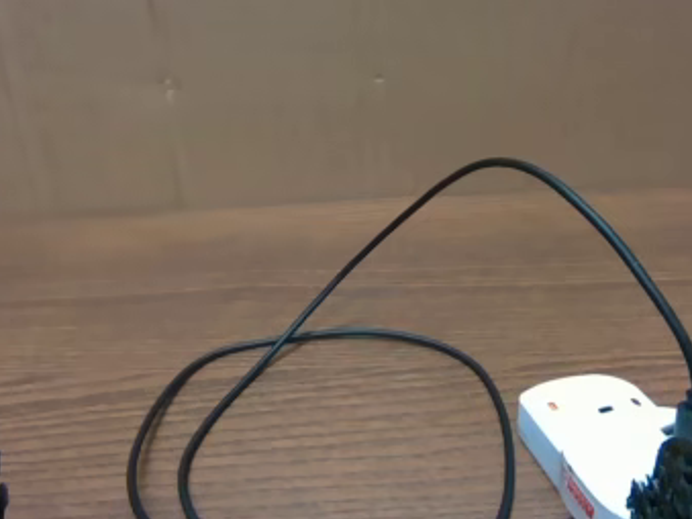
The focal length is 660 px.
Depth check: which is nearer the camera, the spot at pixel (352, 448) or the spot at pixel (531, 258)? the spot at pixel (352, 448)
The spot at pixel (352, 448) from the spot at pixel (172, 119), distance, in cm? 38.1 cm
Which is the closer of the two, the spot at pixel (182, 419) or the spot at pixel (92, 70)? the spot at pixel (182, 419)
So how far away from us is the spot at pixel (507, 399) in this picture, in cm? 37.9 cm
